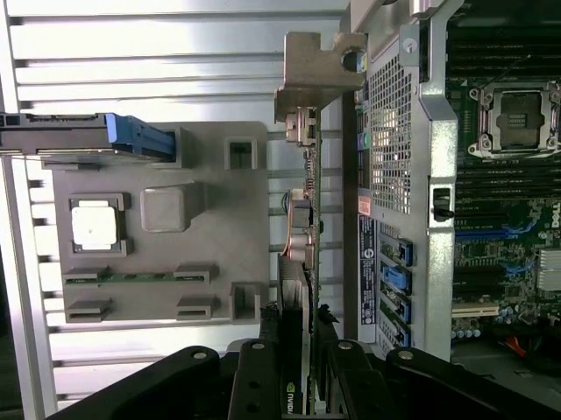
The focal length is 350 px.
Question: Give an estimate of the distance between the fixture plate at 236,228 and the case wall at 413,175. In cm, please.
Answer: roughly 19.8 centimetres

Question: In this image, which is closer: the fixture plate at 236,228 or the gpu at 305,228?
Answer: the gpu

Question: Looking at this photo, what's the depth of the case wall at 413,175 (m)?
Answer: roughly 0.223 metres

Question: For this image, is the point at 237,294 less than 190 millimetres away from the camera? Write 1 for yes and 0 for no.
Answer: 0

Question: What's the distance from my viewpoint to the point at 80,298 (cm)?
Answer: roughly 36.2 centimetres

